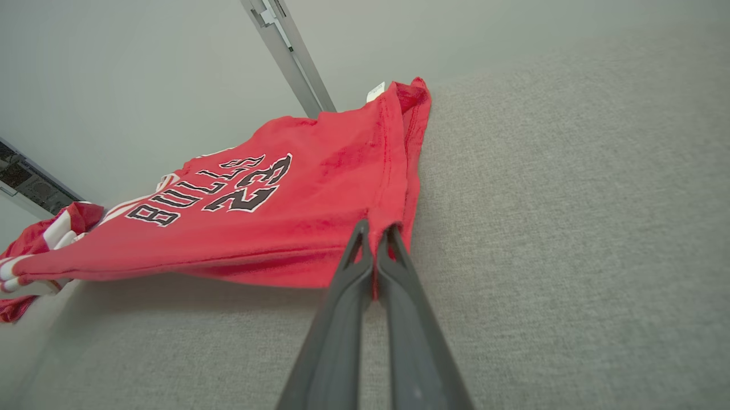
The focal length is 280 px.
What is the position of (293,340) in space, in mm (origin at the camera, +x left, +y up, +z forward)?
(43, -84, 171)

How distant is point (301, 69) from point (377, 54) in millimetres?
175

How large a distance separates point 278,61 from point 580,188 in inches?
25.10

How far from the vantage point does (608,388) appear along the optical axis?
0.108 metres

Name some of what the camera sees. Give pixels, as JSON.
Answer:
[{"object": "garment", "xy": [319, 171]}]

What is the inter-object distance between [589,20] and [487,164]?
1.832ft

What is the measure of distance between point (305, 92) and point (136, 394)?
62.7cm

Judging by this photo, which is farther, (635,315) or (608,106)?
(608,106)

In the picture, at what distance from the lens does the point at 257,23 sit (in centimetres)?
57.2

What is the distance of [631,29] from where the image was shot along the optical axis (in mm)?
286

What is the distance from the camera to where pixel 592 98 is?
221mm

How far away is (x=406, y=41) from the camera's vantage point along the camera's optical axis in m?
0.574

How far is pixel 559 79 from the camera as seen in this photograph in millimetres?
256

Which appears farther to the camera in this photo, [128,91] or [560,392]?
[128,91]

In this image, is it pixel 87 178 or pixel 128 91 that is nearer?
pixel 128 91

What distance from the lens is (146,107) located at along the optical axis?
72.7cm

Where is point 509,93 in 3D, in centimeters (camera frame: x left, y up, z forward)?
(-13.8, 10.5, 26.7)

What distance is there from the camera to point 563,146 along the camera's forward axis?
197 mm
